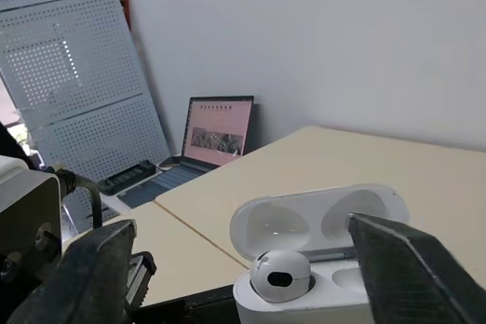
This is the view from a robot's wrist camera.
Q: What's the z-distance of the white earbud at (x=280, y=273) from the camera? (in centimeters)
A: Around 10.3 centimeters.
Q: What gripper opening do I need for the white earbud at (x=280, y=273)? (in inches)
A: It measures about 0.7 inches.
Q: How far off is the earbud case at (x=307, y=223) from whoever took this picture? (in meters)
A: I'd estimate 0.117 meters.
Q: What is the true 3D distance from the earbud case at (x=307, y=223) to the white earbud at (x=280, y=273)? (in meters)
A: approx 0.022 meters
